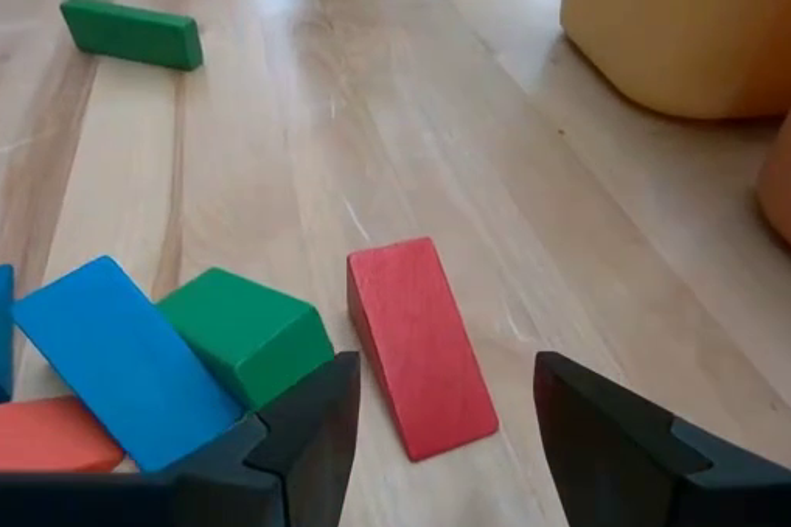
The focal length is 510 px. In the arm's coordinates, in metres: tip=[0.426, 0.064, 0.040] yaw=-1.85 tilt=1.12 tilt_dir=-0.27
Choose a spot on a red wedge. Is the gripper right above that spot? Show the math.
Red wedge: pixel (420, 345)
Where the gripper would land: (439, 459)
Gap right in the image ≈ -0.005 m
Gap up in the image ≈ 0.029 m
Image right, in the arm's axes = (cos(yaw), sin(yaw)) = (cos(-1.85), sin(-1.85)) = (-0.276, -0.961)
Image up, in the arm's axes = (-sin(yaw), cos(yaw)) = (0.961, -0.276)
Move = gap right × image right + gap up × image up = -0.005 × (-0.276, -0.961) + 0.029 × (0.961, -0.276) = (0.029, -0.003) m
Target = tip + move = (0.426, 0.064) + (0.029, -0.003) = (0.455, 0.061) m
Distance to move = √(0.029² + (-0.003)²) = 0.029 m
Lined up (within 0.02 m)? 0.029 ≥ 0.02, so no
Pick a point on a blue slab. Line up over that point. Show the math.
Blue slab: pixel (125, 358)
Where the gripper would land: (439, 459)
Gap right in the image ≈ -0.088 m
Gap up in the image ≈ 0.019 m
Image right, in the arm's axes = (cos(yaw), sin(yaw)) = (cos(-1.85), sin(-1.85)) = (-0.276, -0.961)
Image up, in the arm's axes = (-sin(yaw), cos(yaw)) = (0.961, -0.276)
Move = gap right × image right + gap up × image up = -0.088 × (-0.276, -0.961) + 0.019 × (0.961, -0.276) = (0.043, 0.079) m
Target = tip + move = (0.426, 0.064) + (0.043, 0.079) = (0.469, 0.143) m
Distance to move = √(0.043² + 0.079²) = 0.090 m
Lined up to begin with (within 0.02 m)? 0.090 ≥ 0.02, so no
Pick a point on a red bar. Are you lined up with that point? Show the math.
Red bar: pixel (0, 436)
Where the gripper would land: (439, 459)
Gap right in the image ≈ -0.108 m
Gap up in the image ≈ -0.006 m (measured in the arm's xy plane; from this camera angle, the point appears above the landing spot)
Image right, in the arm's axes = (cos(yaw), sin(yaw)) = (cos(-1.85), sin(-1.85)) = (-0.276, -0.961)
Image up, in the arm's axes = (-sin(yaw), cos(yaw)) = (0.961, -0.276)
Move = gap right × image right + gap up × image up = -0.108 × (-0.276, -0.961) + (-0.006) × (0.961, -0.276) = (0.024, 0.105) m
Target = tip + move = (0.426, 0.064) + (0.024, 0.105) = (0.450, 0.169) m
Distance to move = √(0.024² + 0.105²) = 0.108 m
Lined up (within 0.02 m)? 0.108 ≥ 0.02, so no
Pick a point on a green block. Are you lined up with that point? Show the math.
Green block: pixel (249, 336)
Where the gripper would land: (439, 459)
Gap right in the image ≈ -0.054 m
Gap up in the image ≈ 0.025 m
Image right, in the arm's axes = (cos(yaw), sin(yaw)) = (cos(-1.85), sin(-1.85)) = (-0.276, -0.961)
Image up, in the arm's axes = (-sin(yaw), cos(yaw)) = (0.961, -0.276)
Move = gap right × image right + gap up × image up = -0.054 × (-0.276, -0.961) + 0.025 × (0.961, -0.276) = (0.039, 0.045) m
Target = tip + move = (0.426, 0.064) + (0.039, 0.045) = (0.465, 0.109) m
Distance to move = √(0.039² + 0.045²) = 0.060 m
Lined up (within 0.02 m)? 0.060 ≥ 0.02, so no
